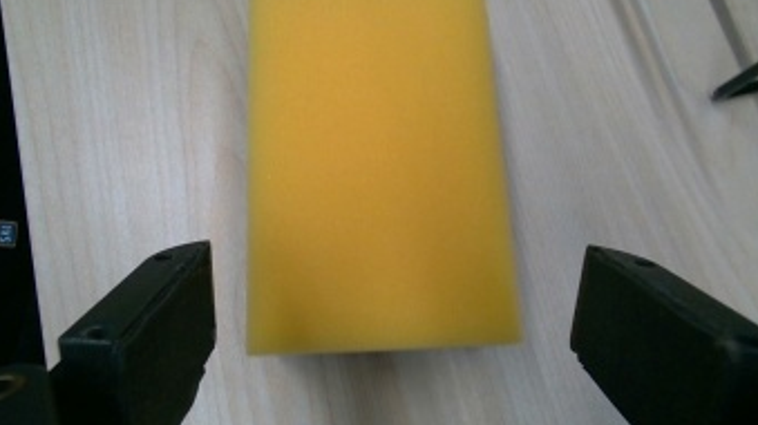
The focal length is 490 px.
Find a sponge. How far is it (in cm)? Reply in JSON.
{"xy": [381, 153], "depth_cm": 13.1}
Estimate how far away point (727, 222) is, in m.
0.16
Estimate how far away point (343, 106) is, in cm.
13.4
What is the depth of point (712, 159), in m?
0.17
